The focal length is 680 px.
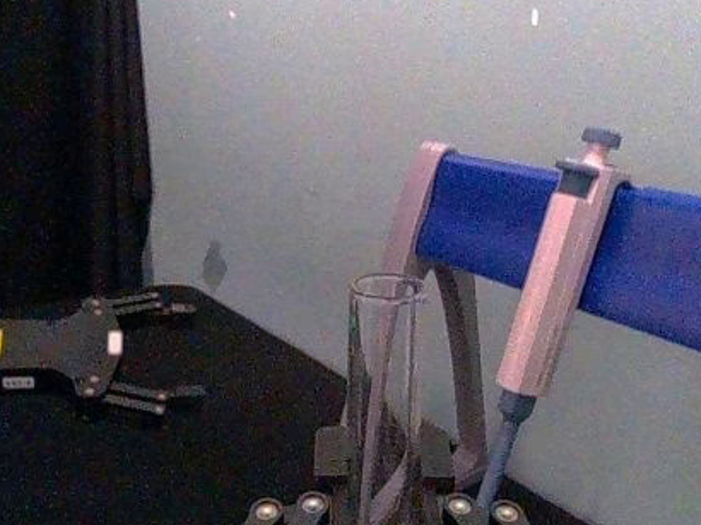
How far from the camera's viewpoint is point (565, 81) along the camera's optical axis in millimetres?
471

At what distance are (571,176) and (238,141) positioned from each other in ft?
1.889

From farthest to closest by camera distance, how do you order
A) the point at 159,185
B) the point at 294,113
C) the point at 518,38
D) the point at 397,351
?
the point at 159,185
the point at 294,113
the point at 518,38
the point at 397,351

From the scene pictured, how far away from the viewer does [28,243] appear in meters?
1.012

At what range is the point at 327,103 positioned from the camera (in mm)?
683

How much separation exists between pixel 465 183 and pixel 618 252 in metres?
0.110

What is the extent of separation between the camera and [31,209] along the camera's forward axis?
1002 millimetres

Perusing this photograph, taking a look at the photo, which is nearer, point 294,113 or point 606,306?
point 606,306

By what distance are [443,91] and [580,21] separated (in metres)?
0.134

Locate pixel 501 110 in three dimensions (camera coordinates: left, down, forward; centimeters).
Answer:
(-11.7, -11.8, 51.8)

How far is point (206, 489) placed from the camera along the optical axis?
0.523 metres

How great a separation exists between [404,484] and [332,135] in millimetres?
572

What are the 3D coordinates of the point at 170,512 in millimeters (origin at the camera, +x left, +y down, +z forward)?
(131, 182, 496)

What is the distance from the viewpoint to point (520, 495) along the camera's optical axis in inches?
21.05

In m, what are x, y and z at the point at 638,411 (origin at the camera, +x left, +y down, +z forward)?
(-0.199, 0.102, 0.467)

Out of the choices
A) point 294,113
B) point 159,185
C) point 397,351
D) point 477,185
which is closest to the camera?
point 397,351

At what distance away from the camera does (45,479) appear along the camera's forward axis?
528 millimetres

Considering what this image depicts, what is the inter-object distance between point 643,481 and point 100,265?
842mm

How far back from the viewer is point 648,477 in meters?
0.468

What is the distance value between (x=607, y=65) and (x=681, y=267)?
19.1 cm

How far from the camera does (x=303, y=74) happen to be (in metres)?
0.706

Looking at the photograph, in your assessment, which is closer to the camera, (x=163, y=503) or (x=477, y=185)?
(x=477, y=185)
